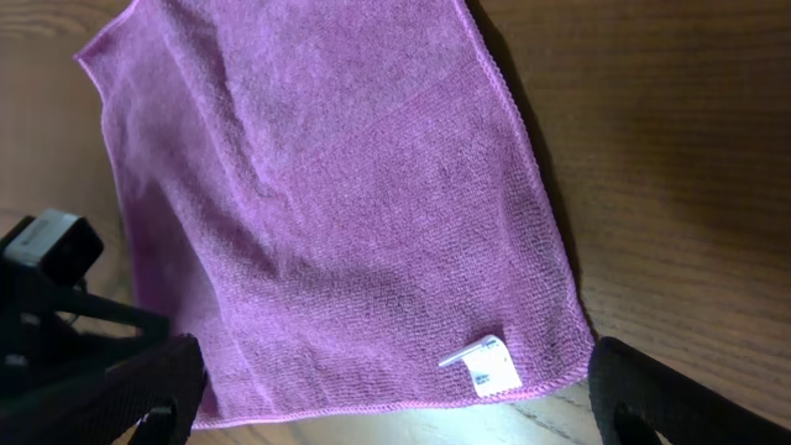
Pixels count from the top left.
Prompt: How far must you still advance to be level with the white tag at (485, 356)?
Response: The white tag at (485, 356) lies ahead of the gripper tips, along the gripper axis, by 5.6cm.

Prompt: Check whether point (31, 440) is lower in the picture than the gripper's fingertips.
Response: Yes.

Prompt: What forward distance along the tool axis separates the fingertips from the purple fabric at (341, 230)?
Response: Counting only the direction the gripper points, the purple fabric at (341, 230) is ahead of the jaw tips by 11.1cm.

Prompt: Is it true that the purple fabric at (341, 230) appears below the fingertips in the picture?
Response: No.

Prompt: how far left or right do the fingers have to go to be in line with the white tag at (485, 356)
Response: The left/right displacement of the white tag at (485, 356) relative to the tool tip is 3.8cm right.

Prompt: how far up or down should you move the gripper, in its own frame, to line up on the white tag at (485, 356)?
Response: The up/down offset of the white tag at (485, 356) from the tool axis, in the tool frame, is 4.9cm down.

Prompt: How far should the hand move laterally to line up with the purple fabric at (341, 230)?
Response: The left-right offset of the purple fabric at (341, 230) with respect to the end effector is 2.6cm left.

